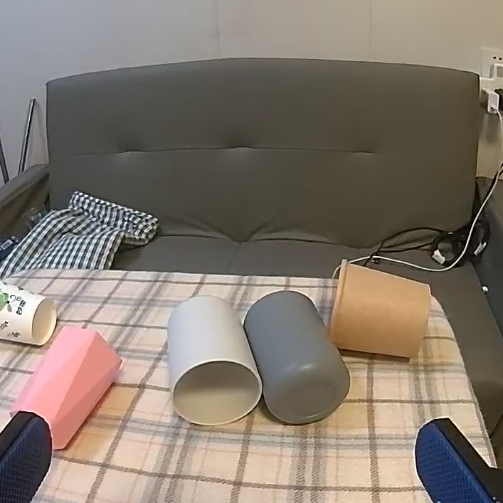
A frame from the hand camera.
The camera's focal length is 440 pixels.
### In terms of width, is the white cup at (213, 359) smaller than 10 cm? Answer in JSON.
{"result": true}

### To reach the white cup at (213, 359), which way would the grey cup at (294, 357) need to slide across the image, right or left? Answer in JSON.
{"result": "left"}

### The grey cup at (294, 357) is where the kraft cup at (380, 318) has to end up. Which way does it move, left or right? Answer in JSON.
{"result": "left"}

